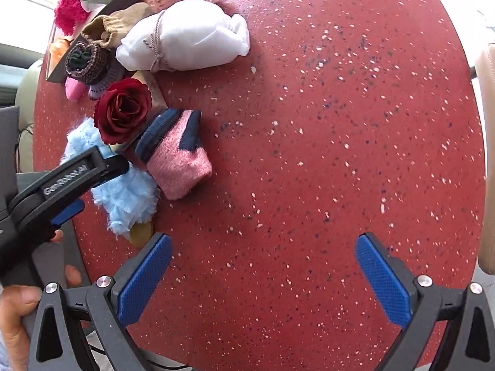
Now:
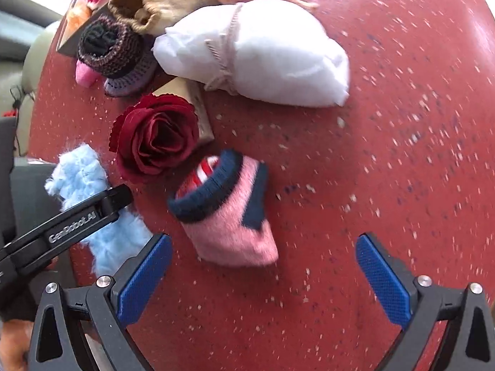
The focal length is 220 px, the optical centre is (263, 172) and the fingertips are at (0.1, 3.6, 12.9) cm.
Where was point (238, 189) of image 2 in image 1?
[177, 127]
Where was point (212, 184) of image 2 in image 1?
[156, 125]
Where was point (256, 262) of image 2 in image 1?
[194, 177]
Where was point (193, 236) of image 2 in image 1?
[153, 171]
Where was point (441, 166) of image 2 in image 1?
[356, 80]
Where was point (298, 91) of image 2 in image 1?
[206, 54]
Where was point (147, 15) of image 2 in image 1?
[109, 35]
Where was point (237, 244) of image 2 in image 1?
[178, 165]
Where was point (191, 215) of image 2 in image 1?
[147, 151]
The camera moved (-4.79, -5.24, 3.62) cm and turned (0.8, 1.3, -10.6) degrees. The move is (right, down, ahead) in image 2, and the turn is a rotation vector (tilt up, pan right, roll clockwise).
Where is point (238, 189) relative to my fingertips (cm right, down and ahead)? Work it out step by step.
Same point in image 1: (177, 127)
Lens distortion: small
Corrected for the turn = (177, 127) rotated by (-0.8, -1.3, 10.6) degrees = (181, 114)
Disparity in y = 114 - 189 = -75 px
Pixels from centre = 114 - 172 = -58 px
Depth = (focal length * move down - pixels from centre * move ahead) / disparity = (220 * (-5.24) - (-58) * 3.62) / (-75) = (-1152.8 - (-209.96)) / (-75) = -942.84 / (-75) = 12.6 cm
Right of the camera = (x - centre x) * depth / focal length = (238 - 263) * 12.6 / 220 = -1.4 cm
Down from the camera = (y - centre y) * depth / focal length = (189 - 172) * 12.6 / 220 = 1.0 cm
Offset = (right, down, depth) - fingertips = (-1.4, 1.0, 12.6) - (0.1, 3.6, 12.9) = (-1.5, -2.6, -0.3) cm
Would the fingertips close on that exact spot? no
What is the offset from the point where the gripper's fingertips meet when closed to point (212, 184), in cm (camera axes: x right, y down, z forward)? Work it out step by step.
Same point in image 1: (156, 125)
Lens distortion: too large to triangulate
Depth by eye: about 11.2 cm
Right of the camera = (x - centre x) * depth / focal length = (212 - 263) * 11.2 / 220 = -2.6 cm
Down from the camera = (y - centre y) * depth / focal length = (184 - 172) * 11.2 / 220 = 0.6 cm
Offset = (right, down, depth) - fingertips = (-2.6, 0.6, 11.2) - (0.1, 3.6, 12.9) = (-2.7, -3.0, -1.7) cm
Would the fingertips close on that exact spot? no
